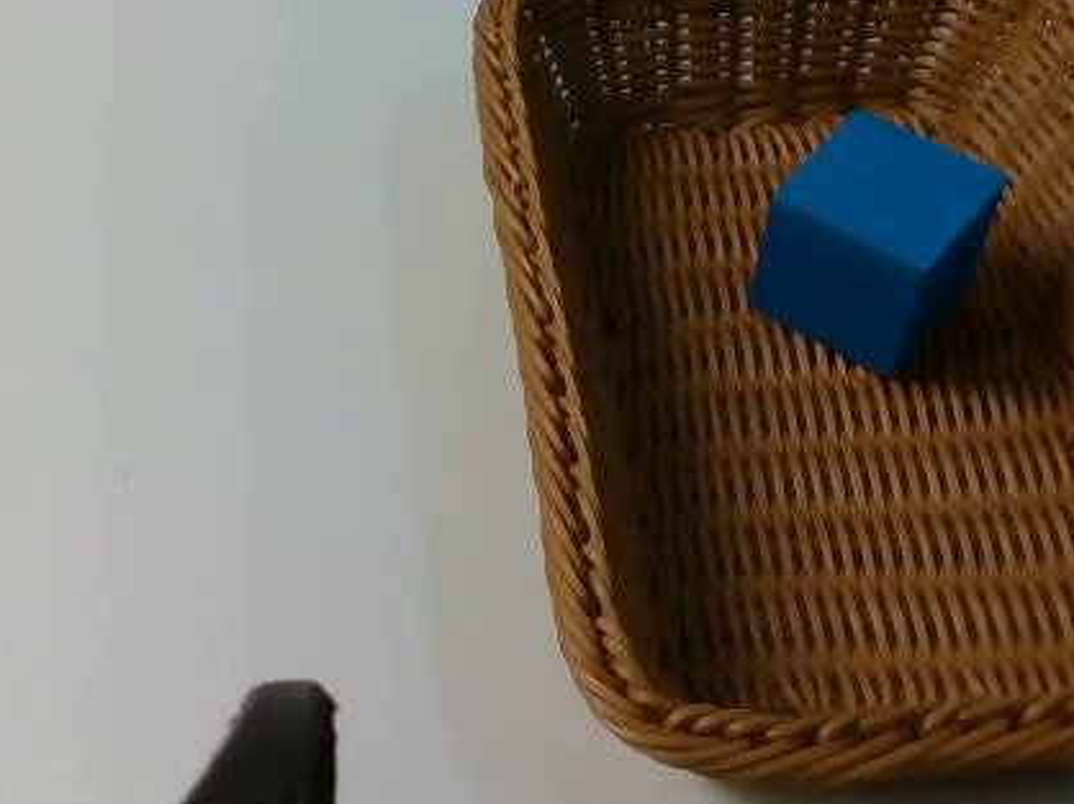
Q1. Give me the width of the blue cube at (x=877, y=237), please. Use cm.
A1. 6.3 centimeters

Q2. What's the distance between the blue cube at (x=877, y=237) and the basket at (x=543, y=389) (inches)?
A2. 4.4 inches

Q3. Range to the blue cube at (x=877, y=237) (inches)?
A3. 18.1 inches

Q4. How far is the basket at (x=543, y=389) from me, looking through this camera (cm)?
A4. 42.8 centimeters

